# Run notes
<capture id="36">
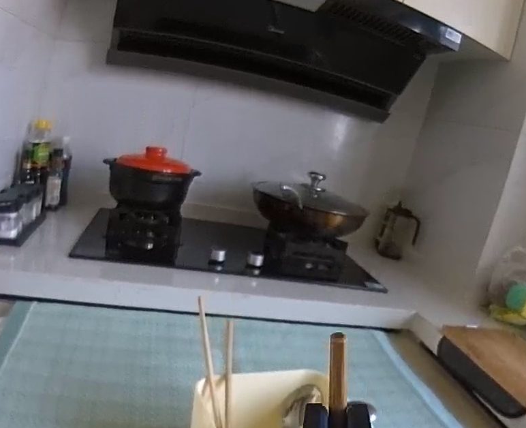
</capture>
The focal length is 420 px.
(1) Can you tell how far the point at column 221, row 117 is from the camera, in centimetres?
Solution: 131.6 cm.
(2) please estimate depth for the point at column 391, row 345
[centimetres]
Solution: 84.4 cm.
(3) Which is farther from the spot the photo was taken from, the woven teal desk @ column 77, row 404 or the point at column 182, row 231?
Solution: The point at column 182, row 231.
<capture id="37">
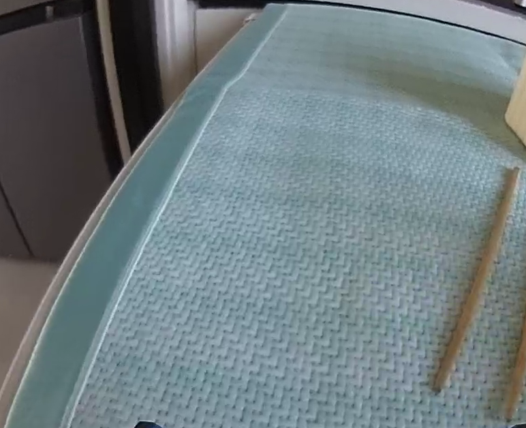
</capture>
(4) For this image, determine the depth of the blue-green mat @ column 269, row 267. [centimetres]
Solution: 22.9 cm.
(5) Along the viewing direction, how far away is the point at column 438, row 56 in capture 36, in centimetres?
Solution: 134.4 cm.
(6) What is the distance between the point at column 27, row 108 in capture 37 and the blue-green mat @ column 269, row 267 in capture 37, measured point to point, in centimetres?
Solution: 92.9 cm.
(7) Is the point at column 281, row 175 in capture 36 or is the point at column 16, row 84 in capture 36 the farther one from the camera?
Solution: The point at column 281, row 175 in capture 36.
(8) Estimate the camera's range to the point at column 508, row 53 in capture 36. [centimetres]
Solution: 103.4 cm.
